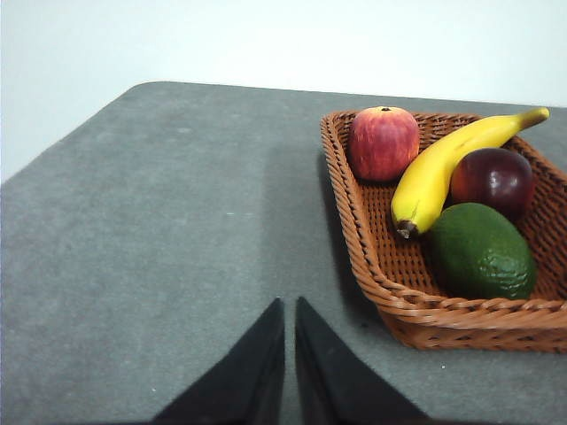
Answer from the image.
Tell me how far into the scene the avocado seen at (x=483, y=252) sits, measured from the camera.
about 25.1cm

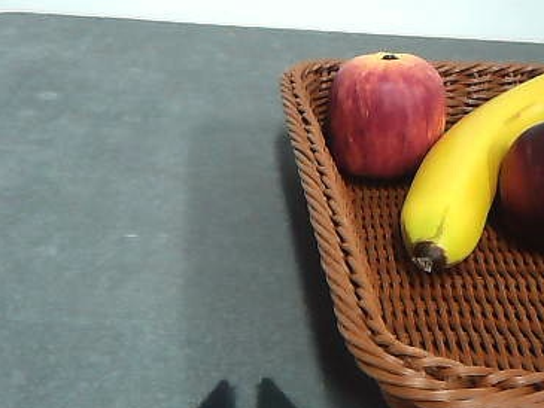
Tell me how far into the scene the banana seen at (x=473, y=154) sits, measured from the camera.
about 36.2cm

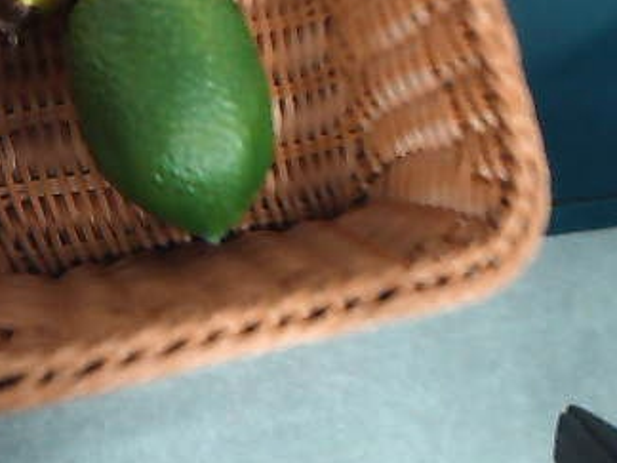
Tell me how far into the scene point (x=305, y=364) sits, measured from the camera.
about 29.8cm

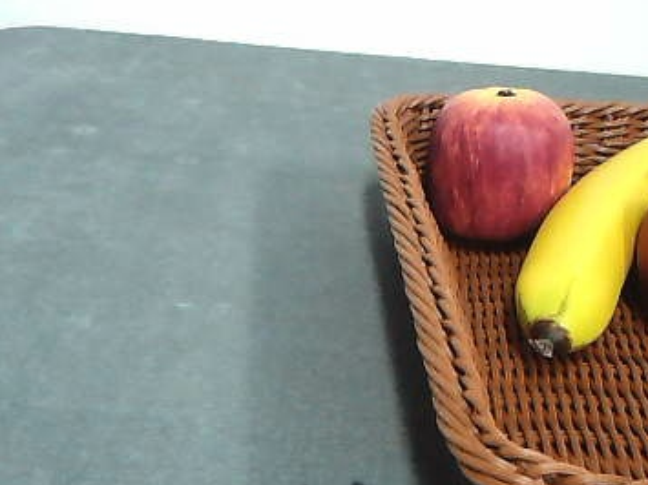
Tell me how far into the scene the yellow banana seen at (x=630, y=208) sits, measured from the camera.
about 36.3cm

